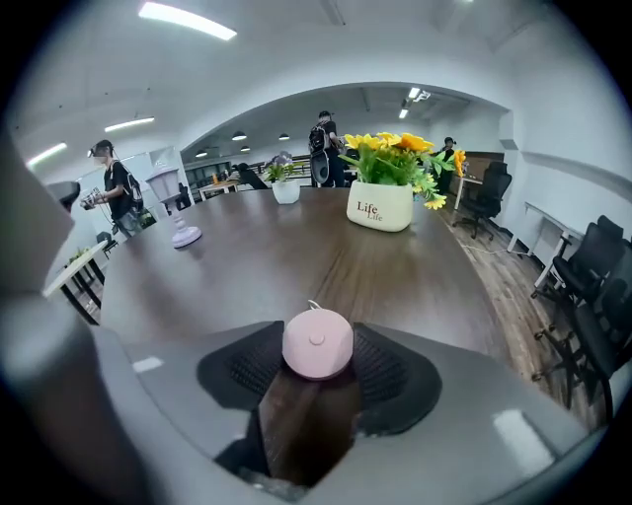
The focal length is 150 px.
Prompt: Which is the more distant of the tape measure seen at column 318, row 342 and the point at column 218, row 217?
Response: The point at column 218, row 217.

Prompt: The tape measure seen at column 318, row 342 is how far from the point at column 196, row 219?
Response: 23.9 inches.

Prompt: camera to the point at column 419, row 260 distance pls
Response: 6.7 inches.

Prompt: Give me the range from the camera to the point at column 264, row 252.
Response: 8.5 inches.

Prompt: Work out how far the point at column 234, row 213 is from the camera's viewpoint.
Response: 17.1 inches.

